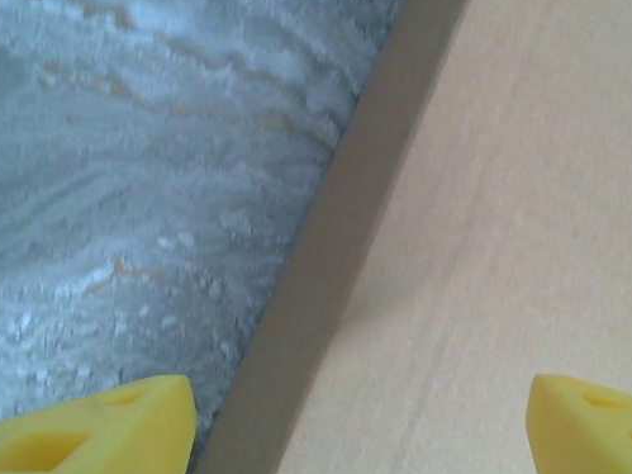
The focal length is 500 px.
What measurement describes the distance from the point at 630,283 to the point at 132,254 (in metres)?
0.156

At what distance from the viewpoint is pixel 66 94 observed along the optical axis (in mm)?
133

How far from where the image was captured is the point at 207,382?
0.153 m

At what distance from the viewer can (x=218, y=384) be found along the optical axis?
0.155 m

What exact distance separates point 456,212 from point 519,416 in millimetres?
63

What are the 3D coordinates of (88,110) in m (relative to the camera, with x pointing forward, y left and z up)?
(0.135, 0.061, 0.034)

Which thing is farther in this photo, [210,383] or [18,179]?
[210,383]

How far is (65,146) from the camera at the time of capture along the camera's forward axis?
0.438 feet

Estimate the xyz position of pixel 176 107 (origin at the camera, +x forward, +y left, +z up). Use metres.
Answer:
(0.144, 0.040, 0.037)

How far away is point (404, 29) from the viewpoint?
0.157 m

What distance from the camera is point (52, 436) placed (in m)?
0.075

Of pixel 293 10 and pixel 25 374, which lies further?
pixel 293 10

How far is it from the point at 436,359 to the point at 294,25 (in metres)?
0.111

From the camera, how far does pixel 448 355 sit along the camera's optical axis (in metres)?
0.127

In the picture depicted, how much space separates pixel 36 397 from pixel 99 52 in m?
0.092

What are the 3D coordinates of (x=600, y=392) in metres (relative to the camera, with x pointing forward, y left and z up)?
(0.078, -0.046, -0.025)

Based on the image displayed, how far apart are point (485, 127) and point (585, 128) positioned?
41 millimetres

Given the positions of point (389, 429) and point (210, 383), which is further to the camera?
point (210, 383)

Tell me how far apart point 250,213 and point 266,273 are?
20 mm

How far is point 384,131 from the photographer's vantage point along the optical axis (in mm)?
136

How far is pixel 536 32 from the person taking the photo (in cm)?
13.3
